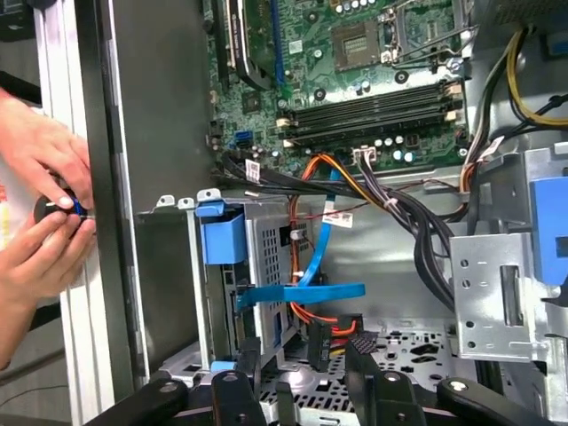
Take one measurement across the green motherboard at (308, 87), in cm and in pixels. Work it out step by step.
Physical size ≈ 24.3 cm
Endpoints: (210, 87), (461, 87)
Apparent size = 461 − 210 = 251 px
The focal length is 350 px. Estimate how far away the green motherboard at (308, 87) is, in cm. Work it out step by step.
Distance = focal length × physical size ÷ apparent size = 350 × 24.3 ÷ 251 = 33.9 cm
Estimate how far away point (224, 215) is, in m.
0.23
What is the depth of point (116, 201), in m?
0.23
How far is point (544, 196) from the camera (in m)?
0.15
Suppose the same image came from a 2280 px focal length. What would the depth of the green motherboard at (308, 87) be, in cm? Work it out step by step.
Distance = focal length × physical size ÷ apparent size = 2280 × 24.3 ÷ 251 = 220.7 cm
